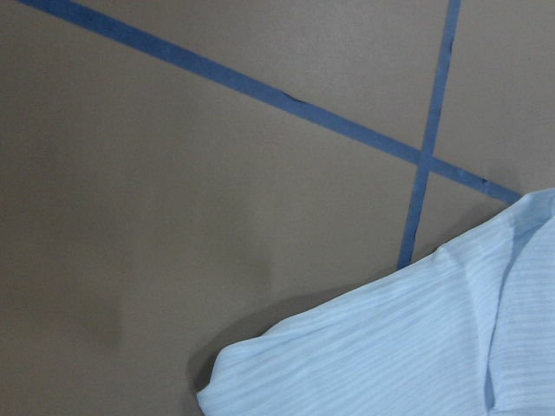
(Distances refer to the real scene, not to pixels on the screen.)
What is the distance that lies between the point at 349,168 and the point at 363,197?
0.02 metres

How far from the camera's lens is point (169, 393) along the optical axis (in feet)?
0.60

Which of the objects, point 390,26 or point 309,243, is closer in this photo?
point 309,243

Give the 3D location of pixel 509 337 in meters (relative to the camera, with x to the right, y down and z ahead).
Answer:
(0.153, 0.084, 0.265)

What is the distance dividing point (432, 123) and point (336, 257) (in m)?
0.11

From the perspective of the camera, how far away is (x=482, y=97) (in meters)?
0.27

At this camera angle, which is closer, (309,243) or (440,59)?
(309,243)

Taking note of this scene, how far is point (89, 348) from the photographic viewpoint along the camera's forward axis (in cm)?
17.1

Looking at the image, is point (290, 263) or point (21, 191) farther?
point (290, 263)

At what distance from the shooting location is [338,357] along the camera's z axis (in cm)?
21.2

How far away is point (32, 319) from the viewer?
16.4 centimetres

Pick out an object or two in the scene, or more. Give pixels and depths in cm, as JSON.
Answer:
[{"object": "blue tape cross", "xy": [422, 160], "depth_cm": 24.5}, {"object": "shirt", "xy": [408, 347], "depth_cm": 23.0}]

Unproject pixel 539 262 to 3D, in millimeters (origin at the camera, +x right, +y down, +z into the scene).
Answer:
(176, 35, 271)

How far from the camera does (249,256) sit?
0.656ft

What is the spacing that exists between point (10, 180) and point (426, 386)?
0.24 m

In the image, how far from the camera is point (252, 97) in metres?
0.20

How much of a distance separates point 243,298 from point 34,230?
0.10 metres

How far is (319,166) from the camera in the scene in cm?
21.6
